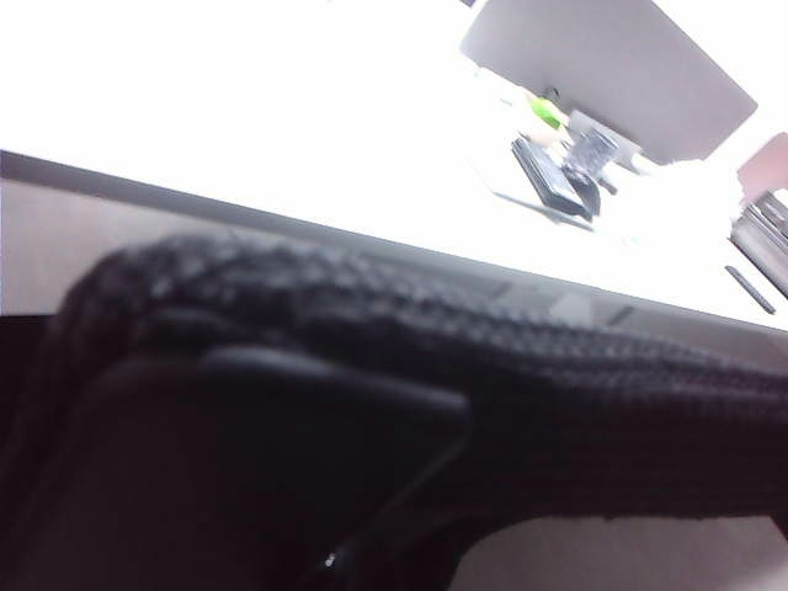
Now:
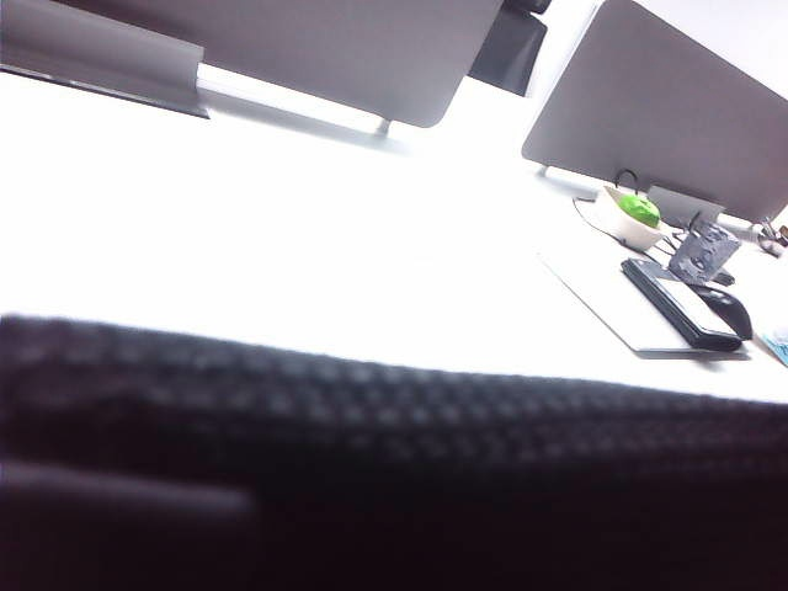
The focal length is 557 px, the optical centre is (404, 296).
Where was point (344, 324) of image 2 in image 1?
[253, 97]
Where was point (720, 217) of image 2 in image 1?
[635, 155]
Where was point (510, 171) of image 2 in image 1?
[442, 62]
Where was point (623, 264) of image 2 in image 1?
[513, 143]
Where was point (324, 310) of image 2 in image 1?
[239, 85]
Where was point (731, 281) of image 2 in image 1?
[612, 190]
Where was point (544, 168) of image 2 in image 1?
[478, 67]
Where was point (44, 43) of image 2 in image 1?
out of view
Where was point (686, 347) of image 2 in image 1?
[540, 205]
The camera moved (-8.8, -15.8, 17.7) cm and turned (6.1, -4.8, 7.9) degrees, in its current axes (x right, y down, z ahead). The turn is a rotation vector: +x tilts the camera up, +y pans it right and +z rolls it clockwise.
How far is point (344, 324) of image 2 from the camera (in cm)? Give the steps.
Same point in image 1: (253, 97)
Lens distortion: small
Without the rotation = (253, 97) rotated by (-6.1, 4.8, -7.9) degrees = (285, 183)
Parallax in y = 183 − 324 = -141 px
Pixels from centre = 183 − 296 = -113 px
Depth = (focal length × move down − pixels from centre × move ahead) ÷ parallax = (557 × (-15.8) − (-113) × 17.7) ÷ (-141) = (-8800.6 − (-2000.1)) ÷ (-141) = -6800.5 ÷ (-141) = 48.2 cm
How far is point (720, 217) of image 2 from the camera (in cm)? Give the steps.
Same point in image 1: (635, 155)
Lens distortion: small
Without the rotation = (635, 155) rotated by (-6.1, 4.8, -7.9) degrees = (667, 179)
Parallax in x = 667 − 720 = -53 px
Pixels from centre = 667 − 404 = 263 px
Depth = (focal length × move right − pixels from centre × move ahead) ÷ parallax = (557 × (-8.8) − 263 × 17.7) ÷ (-53) = (-4901.6 − 4655.1) ÷ (-53) = -9556.7 ÷ (-53) = 180.3 cm
